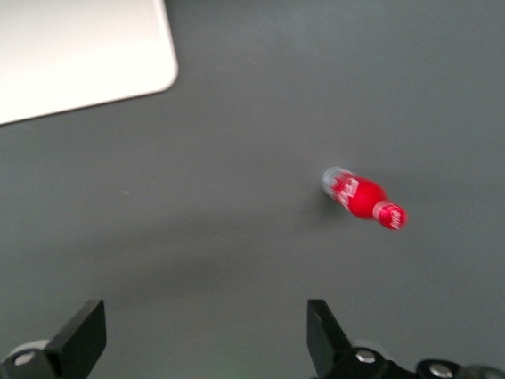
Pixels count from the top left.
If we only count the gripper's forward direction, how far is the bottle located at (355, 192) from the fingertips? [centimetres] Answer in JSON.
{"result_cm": 29.7}
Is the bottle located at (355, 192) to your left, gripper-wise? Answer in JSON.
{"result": false}
